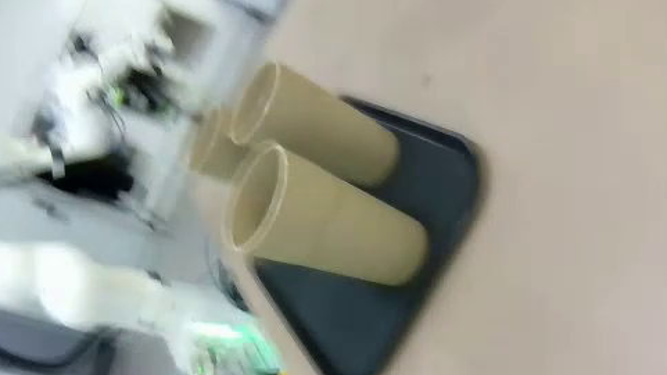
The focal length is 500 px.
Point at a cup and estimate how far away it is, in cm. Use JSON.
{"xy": [294, 214], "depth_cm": 34.8}
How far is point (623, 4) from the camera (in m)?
0.347
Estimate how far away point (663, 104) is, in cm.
30.7
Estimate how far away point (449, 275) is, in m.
0.421
